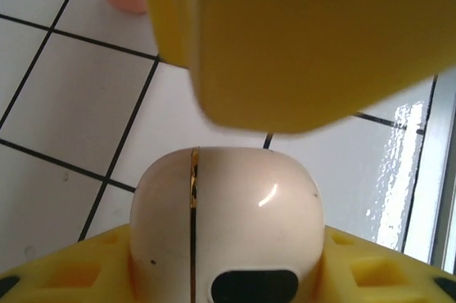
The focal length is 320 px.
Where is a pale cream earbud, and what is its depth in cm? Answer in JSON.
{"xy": [228, 225], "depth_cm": 6.4}
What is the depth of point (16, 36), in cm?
27.3
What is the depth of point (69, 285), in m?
0.070
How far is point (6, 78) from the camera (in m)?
0.262
